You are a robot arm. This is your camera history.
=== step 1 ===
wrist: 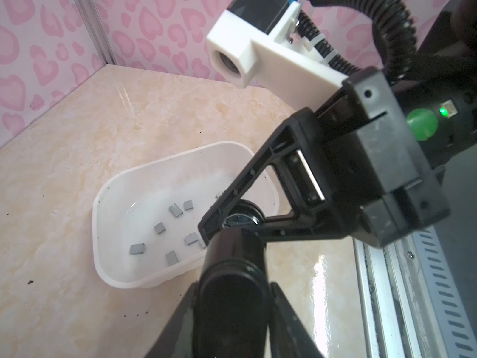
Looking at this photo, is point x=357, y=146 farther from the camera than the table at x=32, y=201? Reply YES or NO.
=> NO.
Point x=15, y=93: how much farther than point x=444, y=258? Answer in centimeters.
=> The gap is 13 cm.
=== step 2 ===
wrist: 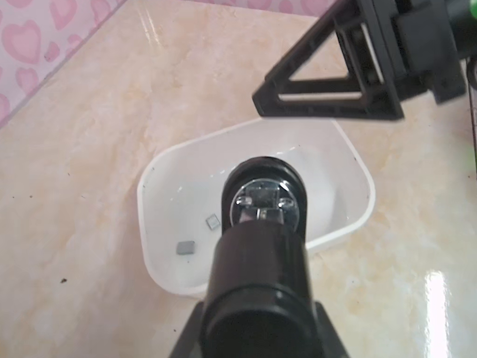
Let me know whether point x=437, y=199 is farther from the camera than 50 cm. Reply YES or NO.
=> NO.
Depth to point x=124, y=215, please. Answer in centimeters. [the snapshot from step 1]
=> Depth: 32 cm.
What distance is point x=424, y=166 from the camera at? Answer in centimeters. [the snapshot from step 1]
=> It's about 8 cm away.
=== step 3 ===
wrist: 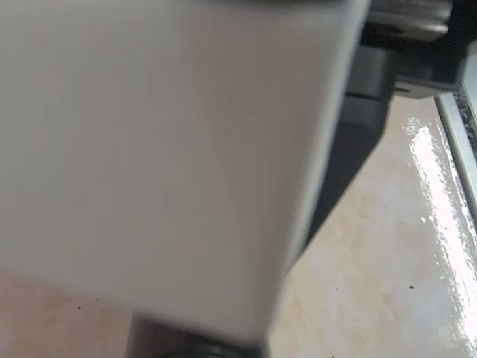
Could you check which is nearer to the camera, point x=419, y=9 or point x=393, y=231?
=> Point x=419, y=9, I think.
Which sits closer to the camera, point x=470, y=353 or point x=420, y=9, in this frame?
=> It looks like point x=420, y=9 is nearer.
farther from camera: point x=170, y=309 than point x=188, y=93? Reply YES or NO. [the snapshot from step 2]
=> NO.
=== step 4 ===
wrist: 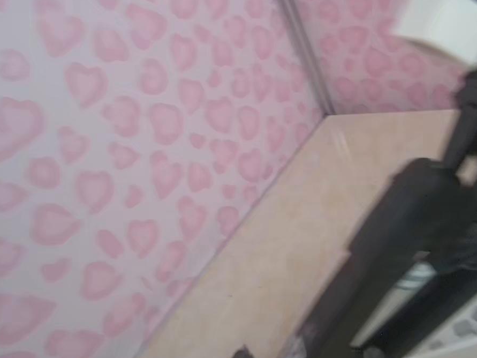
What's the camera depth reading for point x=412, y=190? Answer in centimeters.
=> The depth is 16 cm.
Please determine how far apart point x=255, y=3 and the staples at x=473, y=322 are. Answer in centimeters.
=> Roughly 72 cm in a straight line.
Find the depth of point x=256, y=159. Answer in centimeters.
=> I'd say 84 cm.
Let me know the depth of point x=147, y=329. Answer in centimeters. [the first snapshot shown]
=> The depth is 24 cm.
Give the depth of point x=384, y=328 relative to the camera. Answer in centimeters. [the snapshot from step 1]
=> It's about 26 cm away.
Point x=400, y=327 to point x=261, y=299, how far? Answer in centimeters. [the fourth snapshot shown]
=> That's roughly 40 cm.
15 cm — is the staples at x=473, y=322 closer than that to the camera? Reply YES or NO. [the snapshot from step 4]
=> NO.
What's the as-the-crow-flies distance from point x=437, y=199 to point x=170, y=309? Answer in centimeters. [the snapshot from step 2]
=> My estimate is 33 cm.
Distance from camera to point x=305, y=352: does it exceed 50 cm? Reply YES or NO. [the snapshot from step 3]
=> NO.
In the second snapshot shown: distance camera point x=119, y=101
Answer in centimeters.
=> I'd say 53 cm.
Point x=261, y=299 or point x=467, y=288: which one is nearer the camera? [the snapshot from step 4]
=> The nearer one is point x=467, y=288.
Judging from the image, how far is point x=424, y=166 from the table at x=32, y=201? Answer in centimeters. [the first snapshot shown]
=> It comes to 51 cm.
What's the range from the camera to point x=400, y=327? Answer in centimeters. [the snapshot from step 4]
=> That's 20 cm.
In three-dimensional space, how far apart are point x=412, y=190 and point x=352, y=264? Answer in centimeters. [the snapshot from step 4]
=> 5 cm or so.
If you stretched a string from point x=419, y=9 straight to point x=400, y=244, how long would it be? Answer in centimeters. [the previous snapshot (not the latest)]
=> Estimated: 26 cm.
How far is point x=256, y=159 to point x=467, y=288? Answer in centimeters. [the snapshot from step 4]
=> roughly 67 cm
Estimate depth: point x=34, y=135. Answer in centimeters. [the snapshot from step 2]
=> The depth is 52 cm.
